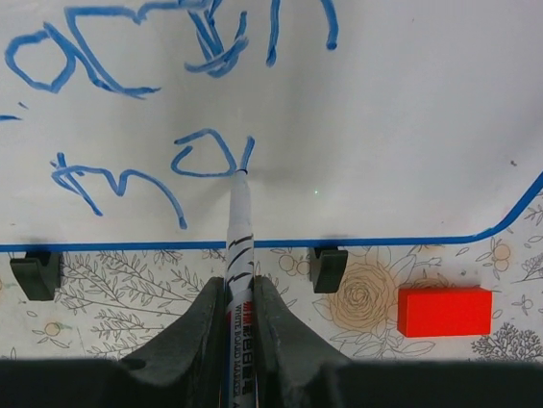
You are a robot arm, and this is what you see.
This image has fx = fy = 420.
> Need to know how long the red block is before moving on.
0.052 metres
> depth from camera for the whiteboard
0.152 metres
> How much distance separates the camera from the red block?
0.233 metres
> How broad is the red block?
0.027 metres
